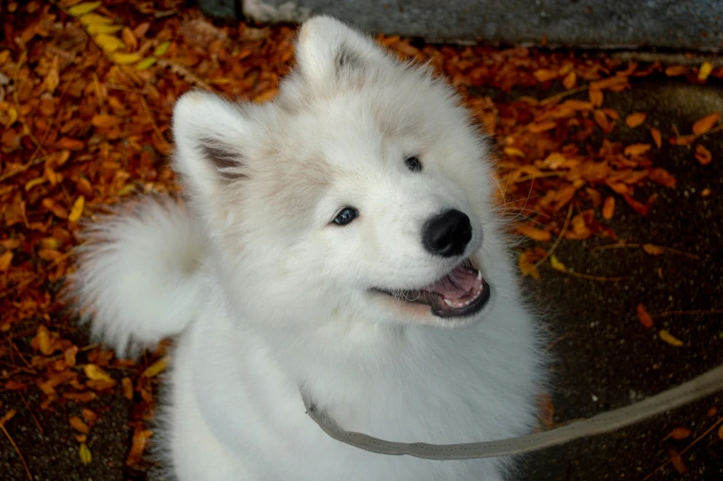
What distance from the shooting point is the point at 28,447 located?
2566 mm

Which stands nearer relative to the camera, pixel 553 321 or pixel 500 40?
pixel 553 321

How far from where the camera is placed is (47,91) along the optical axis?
3.32 meters

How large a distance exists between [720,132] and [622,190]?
0.65m

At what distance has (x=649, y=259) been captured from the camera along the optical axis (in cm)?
272

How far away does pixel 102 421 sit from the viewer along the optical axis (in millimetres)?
2607

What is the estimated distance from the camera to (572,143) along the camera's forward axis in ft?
9.98

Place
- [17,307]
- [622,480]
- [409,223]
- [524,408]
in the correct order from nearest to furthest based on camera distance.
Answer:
[409,223] → [524,408] → [622,480] → [17,307]

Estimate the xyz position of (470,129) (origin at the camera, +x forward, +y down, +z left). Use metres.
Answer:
(1.75, -0.35, -0.34)

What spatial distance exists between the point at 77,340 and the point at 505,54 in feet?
9.29

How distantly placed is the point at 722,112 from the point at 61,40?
384 centimetres

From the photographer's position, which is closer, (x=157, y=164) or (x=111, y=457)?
(x=111, y=457)

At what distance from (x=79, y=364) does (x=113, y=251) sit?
2.55 ft

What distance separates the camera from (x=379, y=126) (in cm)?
154

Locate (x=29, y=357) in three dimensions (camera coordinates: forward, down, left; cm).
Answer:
(275, 58, 164)

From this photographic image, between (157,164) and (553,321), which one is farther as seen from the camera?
(157,164)

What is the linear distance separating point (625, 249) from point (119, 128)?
9.34 ft

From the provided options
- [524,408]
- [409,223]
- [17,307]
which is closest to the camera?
[409,223]

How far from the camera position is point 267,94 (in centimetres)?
325

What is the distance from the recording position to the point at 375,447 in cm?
151

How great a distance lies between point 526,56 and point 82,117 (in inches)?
104

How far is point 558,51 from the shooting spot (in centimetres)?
330

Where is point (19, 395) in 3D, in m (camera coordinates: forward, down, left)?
(2.67, 0.74, 1.64)
